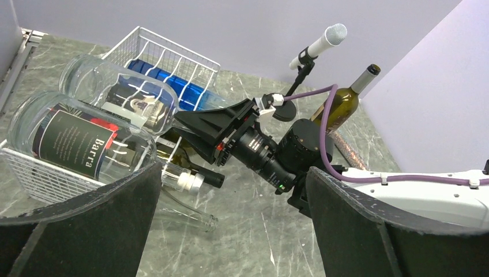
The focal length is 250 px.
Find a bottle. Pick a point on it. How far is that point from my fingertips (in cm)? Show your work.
Where the fingertips would meet: pixel (233, 169), depth ≈ 14.9 cm
Bottle: pixel (133, 96), depth ≈ 38.1 cm
Ahead = object depth − fingertip depth = 38.1 − 14.9 = 23.2 cm
Right of the fingertips ≈ -16.3 cm
Down from the fingertips ≈ -8.4 cm
Total distance = √(ahead² + right² + down²) = √(23.2² + (-16.3)² + (-8.4)²) = 29.6 cm
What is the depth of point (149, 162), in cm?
34.3
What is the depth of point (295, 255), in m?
0.531
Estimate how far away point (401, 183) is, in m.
0.338
